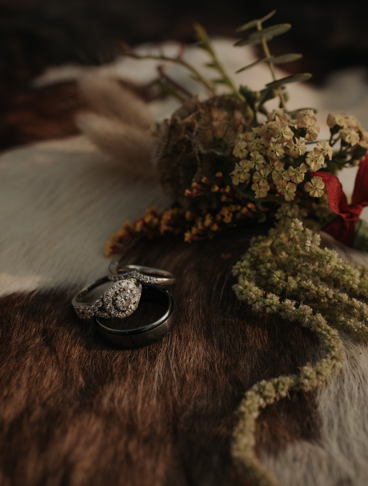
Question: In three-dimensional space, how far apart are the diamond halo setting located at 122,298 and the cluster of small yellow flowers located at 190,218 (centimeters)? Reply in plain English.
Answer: Estimated: 3.8cm.

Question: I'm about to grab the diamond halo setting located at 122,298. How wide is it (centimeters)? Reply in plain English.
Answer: About 1.0cm, judging by the image.

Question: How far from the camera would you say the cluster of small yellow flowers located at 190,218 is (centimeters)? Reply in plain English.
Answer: The camera is 15.9cm from the cluster of small yellow flowers located at 190,218.

